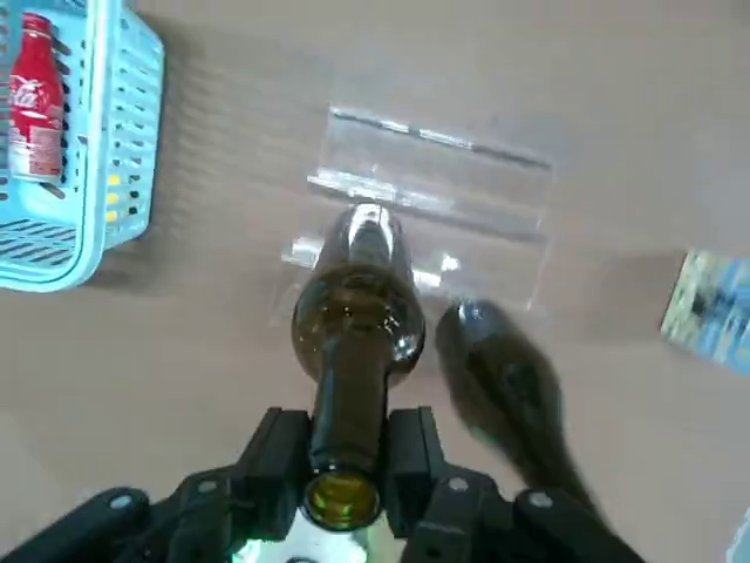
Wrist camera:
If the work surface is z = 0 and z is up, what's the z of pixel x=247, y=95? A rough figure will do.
about 0.00 m
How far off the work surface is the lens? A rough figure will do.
about 0.60 m
